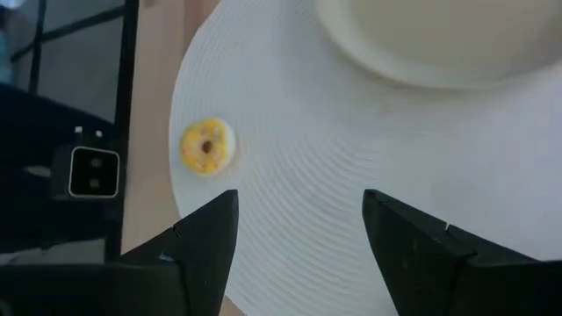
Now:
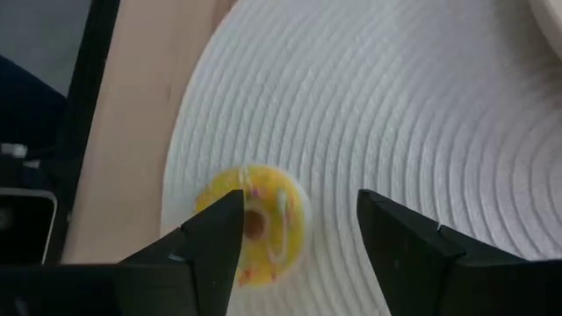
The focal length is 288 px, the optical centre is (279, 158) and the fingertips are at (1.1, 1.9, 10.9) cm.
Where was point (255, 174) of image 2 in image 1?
[210, 122]
